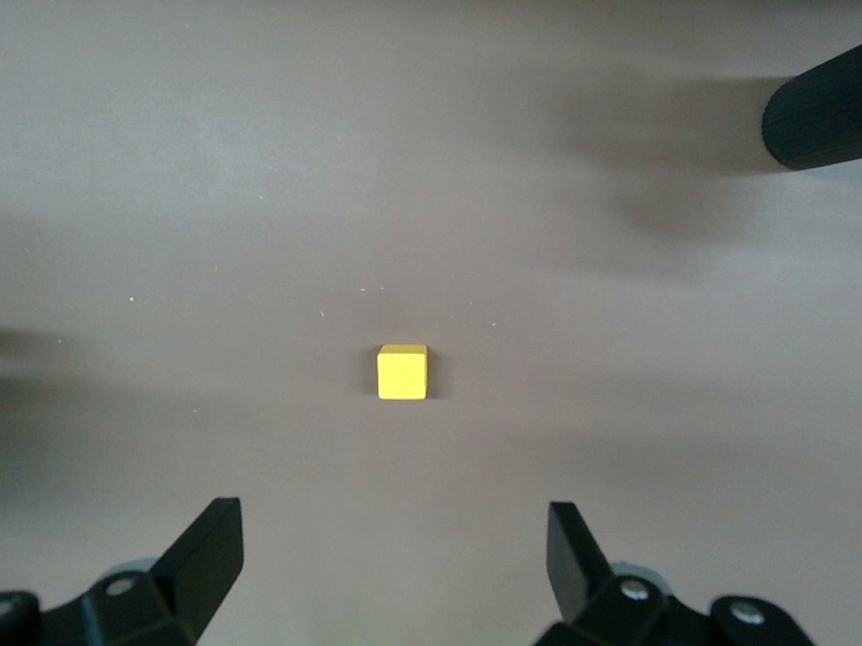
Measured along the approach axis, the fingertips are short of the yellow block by 38.0 cm.
